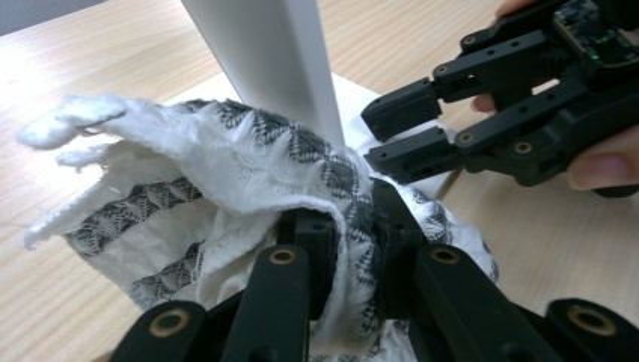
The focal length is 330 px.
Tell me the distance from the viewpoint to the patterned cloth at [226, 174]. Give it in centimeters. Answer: It's 8.4 cm away.
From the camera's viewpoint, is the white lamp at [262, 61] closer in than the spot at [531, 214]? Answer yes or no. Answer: Yes
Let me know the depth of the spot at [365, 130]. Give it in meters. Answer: Close to 0.206 m.
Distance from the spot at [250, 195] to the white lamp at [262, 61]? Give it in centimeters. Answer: Around 3.4 cm.
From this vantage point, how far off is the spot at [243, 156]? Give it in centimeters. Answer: 8.5 cm or so.
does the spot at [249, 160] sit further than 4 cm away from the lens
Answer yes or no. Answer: Yes
